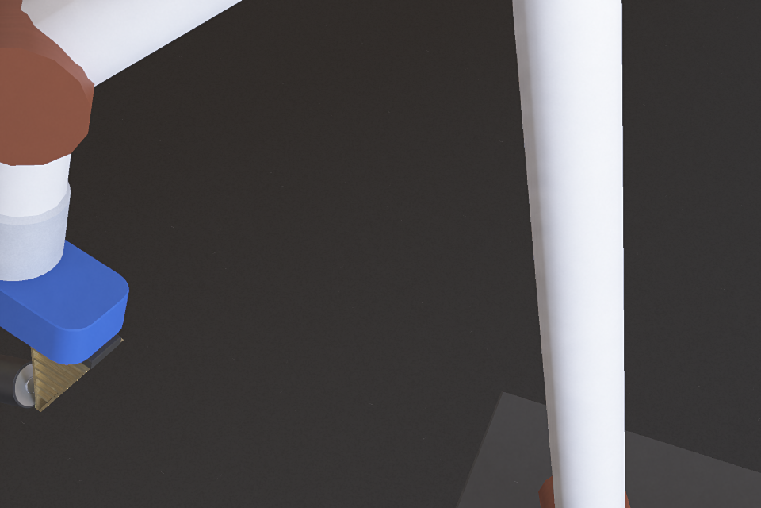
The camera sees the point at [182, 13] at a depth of 469 millimetres.
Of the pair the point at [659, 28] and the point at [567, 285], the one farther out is the point at [659, 28].
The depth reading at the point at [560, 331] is 634 millimetres.
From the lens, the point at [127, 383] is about 2015 millimetres away.
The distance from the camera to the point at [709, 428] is 1997 millimetres.
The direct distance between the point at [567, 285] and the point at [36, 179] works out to 271 millimetres.
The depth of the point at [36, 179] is 524 millimetres.
